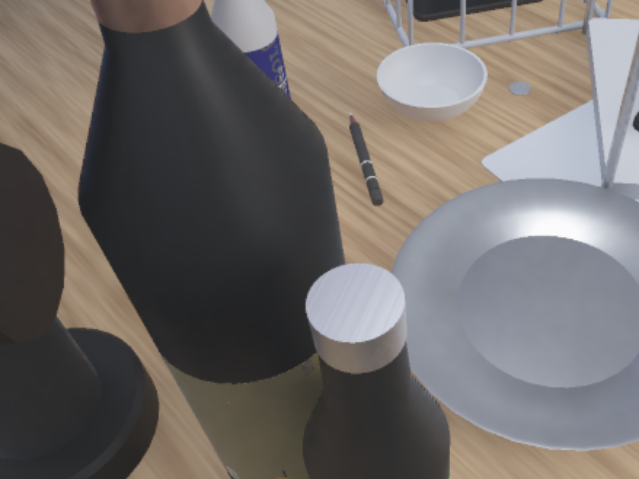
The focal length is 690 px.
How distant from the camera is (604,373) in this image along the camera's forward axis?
0.422 meters

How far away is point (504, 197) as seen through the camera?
0.525 meters

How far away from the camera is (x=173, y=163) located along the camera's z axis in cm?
21.6

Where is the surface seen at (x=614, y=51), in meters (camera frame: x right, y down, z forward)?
(0.284, -0.181, 0.633)

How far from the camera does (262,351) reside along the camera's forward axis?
0.269 metres

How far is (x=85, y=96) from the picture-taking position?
0.709 m

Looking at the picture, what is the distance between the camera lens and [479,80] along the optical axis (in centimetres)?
61.7

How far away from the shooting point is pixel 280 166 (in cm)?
22.9

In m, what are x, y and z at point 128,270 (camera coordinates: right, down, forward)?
(-0.063, 0.011, 0.242)

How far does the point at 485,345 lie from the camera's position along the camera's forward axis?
1.475 feet

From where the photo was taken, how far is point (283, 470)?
345mm
